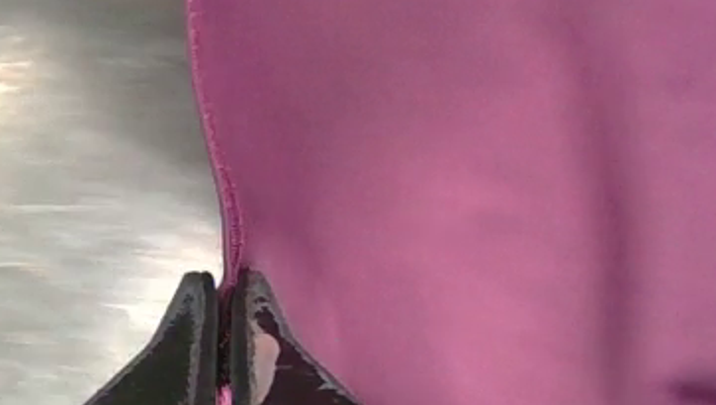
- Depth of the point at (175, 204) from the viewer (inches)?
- 9.2 inches.
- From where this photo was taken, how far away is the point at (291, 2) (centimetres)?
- 22.5 centimetres.
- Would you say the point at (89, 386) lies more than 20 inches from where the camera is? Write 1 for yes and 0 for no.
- 0
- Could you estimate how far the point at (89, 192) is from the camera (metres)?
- 0.220 metres.
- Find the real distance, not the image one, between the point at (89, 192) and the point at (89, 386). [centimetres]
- 6.7 centimetres.
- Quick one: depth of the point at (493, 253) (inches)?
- 11.9 inches.
